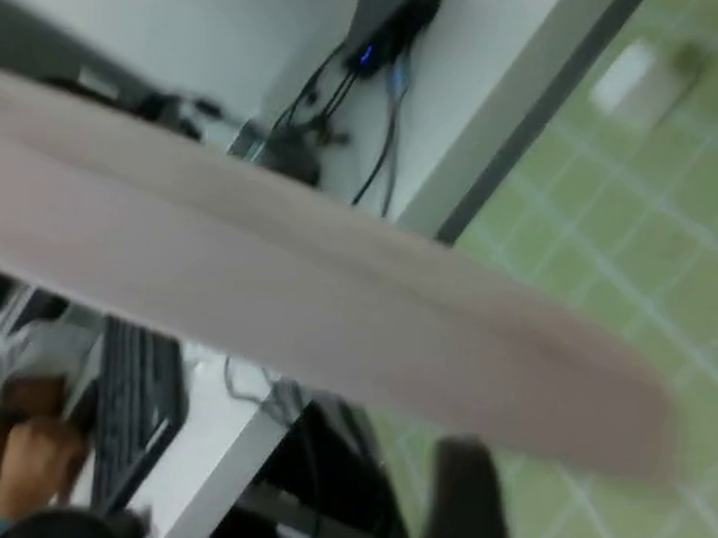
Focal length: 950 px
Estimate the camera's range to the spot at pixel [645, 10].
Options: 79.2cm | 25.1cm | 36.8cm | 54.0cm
54.0cm
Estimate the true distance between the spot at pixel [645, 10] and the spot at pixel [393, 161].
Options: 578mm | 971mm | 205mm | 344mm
205mm
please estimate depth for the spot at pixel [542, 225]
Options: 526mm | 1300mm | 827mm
526mm
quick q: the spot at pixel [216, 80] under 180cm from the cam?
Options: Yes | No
Yes
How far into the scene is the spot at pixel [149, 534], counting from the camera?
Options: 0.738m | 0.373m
0.738m
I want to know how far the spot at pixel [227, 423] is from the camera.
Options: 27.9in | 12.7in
27.9in
